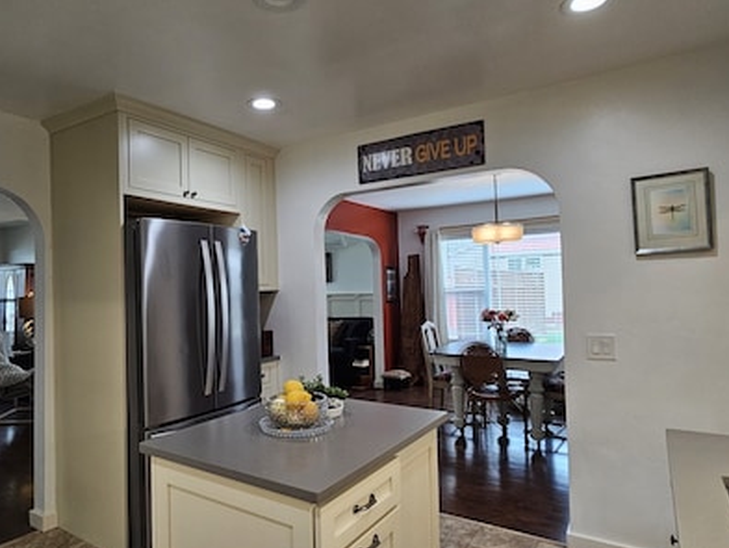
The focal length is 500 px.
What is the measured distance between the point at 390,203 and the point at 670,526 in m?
4.78

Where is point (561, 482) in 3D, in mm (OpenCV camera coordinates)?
(1356, 1467, 3681)

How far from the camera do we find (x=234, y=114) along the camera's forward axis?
2.87 m

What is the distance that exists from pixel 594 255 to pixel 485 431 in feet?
9.39

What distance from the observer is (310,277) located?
3524 millimetres

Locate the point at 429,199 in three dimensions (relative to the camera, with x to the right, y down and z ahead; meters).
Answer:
(0.78, -0.95, 6.51)

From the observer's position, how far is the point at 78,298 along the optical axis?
8.88ft

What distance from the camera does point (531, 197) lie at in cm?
652

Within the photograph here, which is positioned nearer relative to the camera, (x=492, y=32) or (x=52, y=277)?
(x=492, y=32)

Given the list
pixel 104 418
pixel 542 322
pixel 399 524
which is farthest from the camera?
pixel 542 322

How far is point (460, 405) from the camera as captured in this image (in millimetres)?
4790

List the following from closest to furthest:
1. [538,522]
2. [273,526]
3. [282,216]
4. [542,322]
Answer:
1. [273,526]
2. [538,522]
3. [282,216]
4. [542,322]

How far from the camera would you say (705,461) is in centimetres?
156

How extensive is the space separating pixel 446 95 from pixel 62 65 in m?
1.93

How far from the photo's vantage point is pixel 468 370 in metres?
4.44

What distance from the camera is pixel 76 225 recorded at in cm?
271

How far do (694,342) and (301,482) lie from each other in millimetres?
2044

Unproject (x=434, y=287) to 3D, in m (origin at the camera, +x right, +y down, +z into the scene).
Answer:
(0.93, 0.18, 7.11)

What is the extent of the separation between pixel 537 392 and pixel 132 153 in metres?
3.67

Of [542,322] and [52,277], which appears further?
[542,322]

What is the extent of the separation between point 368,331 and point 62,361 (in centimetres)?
492

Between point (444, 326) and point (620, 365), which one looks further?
point (444, 326)

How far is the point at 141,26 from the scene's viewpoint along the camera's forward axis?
1.86 metres
